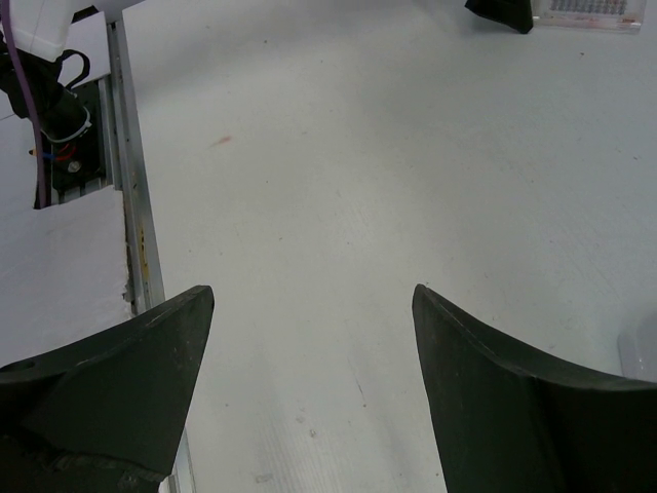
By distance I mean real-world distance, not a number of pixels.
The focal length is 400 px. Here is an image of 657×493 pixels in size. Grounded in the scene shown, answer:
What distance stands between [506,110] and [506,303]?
22.6cm

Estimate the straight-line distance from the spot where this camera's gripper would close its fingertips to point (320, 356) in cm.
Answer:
22.1

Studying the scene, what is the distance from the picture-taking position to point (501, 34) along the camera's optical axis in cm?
49.5

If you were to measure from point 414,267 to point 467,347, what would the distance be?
291 millimetres

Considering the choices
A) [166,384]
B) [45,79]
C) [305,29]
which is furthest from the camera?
[305,29]

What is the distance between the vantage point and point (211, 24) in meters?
0.632

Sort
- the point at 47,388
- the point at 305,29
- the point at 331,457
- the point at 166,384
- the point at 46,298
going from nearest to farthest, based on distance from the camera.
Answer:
the point at 47,388, the point at 166,384, the point at 331,457, the point at 46,298, the point at 305,29

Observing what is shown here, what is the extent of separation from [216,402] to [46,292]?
0.833 feet

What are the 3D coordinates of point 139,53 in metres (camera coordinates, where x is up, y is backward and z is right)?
(0.316, -0.633, -0.302)

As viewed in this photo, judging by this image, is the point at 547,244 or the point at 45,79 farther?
the point at 45,79

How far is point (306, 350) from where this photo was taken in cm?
36.2

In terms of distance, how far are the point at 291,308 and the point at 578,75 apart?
40.6 cm

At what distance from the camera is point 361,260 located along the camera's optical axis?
0.392m

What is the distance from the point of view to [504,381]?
0.073m

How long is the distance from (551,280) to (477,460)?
1.010ft

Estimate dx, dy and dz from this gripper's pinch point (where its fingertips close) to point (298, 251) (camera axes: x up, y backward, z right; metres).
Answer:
(0.018, -0.262, -0.025)

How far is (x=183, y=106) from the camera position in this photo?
1.810 ft

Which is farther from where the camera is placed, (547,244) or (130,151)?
(130,151)

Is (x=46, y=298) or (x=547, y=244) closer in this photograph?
(x=547, y=244)

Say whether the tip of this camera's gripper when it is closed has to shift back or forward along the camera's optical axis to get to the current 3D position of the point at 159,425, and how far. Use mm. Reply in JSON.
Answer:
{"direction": "back", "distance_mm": 43}

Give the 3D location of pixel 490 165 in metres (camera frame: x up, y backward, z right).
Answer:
(0.089, -0.413, 0.166)

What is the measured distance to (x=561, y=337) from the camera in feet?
1.068

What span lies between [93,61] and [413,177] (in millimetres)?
572

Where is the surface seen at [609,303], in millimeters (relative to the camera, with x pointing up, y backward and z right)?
(-42, -330, 233)

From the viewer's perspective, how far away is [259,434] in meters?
0.337

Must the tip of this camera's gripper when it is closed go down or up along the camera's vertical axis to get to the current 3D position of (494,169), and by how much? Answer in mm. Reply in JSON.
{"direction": "up", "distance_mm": 101}

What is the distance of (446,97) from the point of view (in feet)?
1.530
